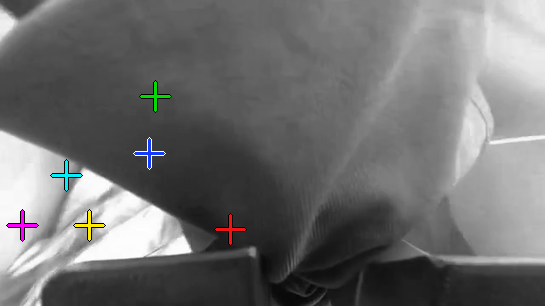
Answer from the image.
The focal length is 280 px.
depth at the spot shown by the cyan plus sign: 0.268 m
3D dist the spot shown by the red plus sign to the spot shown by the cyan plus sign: 0.274 m
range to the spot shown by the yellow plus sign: 0.264 m
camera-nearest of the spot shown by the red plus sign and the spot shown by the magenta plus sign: the spot shown by the red plus sign
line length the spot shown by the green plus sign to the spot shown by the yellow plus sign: 0.252 m
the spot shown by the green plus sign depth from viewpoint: 0.077 m
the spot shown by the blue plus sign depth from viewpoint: 0.075 m
